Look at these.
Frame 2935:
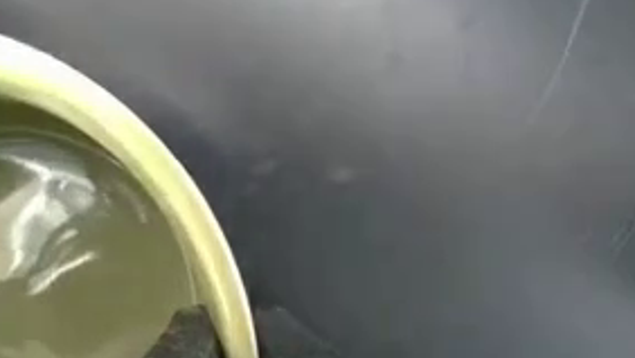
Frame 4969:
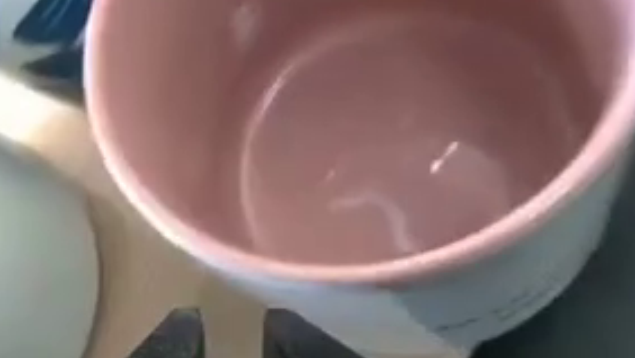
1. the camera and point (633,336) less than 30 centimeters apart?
yep
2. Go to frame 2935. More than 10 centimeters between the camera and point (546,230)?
yep
